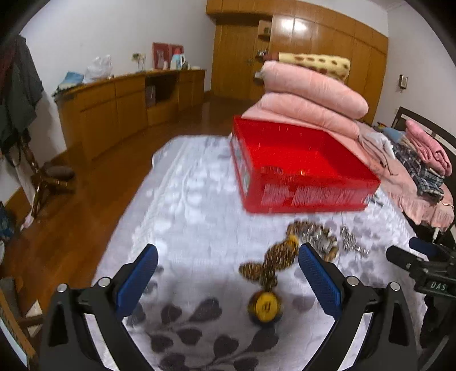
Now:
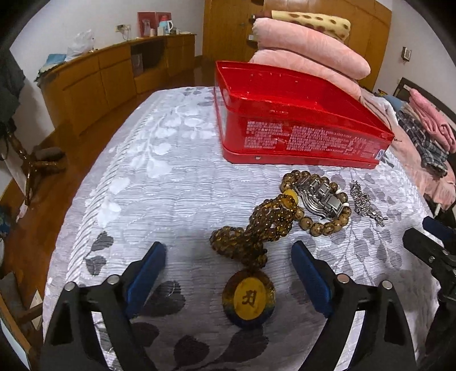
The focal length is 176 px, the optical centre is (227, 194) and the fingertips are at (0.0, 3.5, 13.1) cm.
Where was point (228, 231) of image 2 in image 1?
[250, 263]
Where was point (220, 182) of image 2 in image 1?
[243, 229]
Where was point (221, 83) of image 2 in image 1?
[241, 144]
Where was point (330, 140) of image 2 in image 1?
[325, 194]
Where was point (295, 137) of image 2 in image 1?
[299, 194]
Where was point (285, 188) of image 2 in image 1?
[289, 233]
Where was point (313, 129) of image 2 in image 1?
[312, 188]
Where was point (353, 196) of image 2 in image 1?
[342, 236]
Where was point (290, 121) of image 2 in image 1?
[295, 185]
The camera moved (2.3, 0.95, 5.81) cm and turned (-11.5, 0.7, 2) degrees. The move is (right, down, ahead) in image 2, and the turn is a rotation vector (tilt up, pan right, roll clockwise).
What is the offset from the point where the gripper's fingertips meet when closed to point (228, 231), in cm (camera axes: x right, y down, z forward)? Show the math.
Same point in image 1: (250, 263)
Lens distortion: too large to triangulate
Estimated depth ≈ 11.5 cm
Right of the camera = (x - centre x) · depth / focal length = (228 - 227) · 11.5 / 176 = 0.1 cm
Down from the camera = (y - centre y) · depth / focal length = (231 - 194) · 11.5 / 176 = 2.4 cm
Offset = (right, down, depth) - fingertips = (0.1, 2.4, 11.5) - (0.0, 3.5, 13.1) = (0.1, -1.1, -1.6) cm
Between the fingers? maybe
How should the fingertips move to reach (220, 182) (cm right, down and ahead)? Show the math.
Same point in image 1: (243, 229)
Lens distortion: small
With the camera's turn undone = (243, 229) rotated by (11.5, -0.7, -2) degrees = (241, 193)
Parallax in x = 241 - 220 = 21 px
Pixels from centre = 241 - 227 = 14 px
Depth = (focal length · move right - pixels from centre · move ahead) / parallax = (176 · 2.3 - 14 · 5.81) / 21 = (404.8 - 81.34) / 21 = 323.46 / 21 = 15.4 cm
Right of the camera = (x - centre x) · depth / focal length = (220 - 227) · 15.4 / 176 = -0.6 cm
Down from the camera = (y - centre y) · depth / focal length = (182 - 194) · 15.4 / 176 = -1.1 cm
Offset = (right, down, depth) - fingertips = (-0.6, -1.1, 15.4) - (0.0, 3.5, 13.1) = (-0.6, -4.6, 2.3) cm
Between the fingers? no
